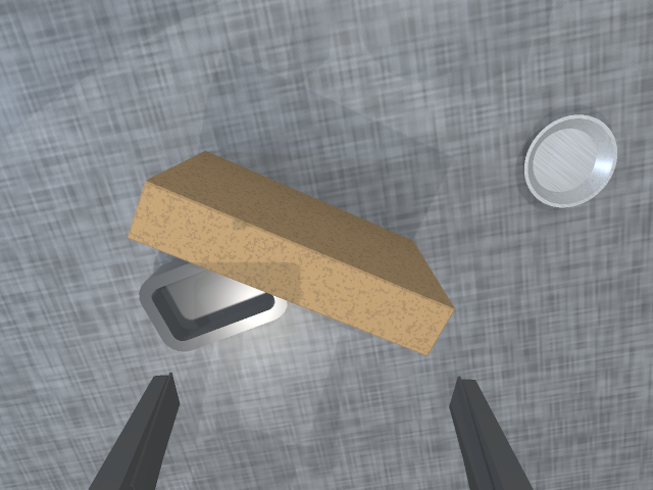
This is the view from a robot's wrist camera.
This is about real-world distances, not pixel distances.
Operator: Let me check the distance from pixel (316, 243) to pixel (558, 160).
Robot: 167 mm.
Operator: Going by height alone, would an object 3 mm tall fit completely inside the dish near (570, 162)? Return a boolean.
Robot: True
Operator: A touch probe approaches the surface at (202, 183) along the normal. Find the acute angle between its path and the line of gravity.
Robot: 90°.
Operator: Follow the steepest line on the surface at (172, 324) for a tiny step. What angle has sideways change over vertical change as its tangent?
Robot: 2°.
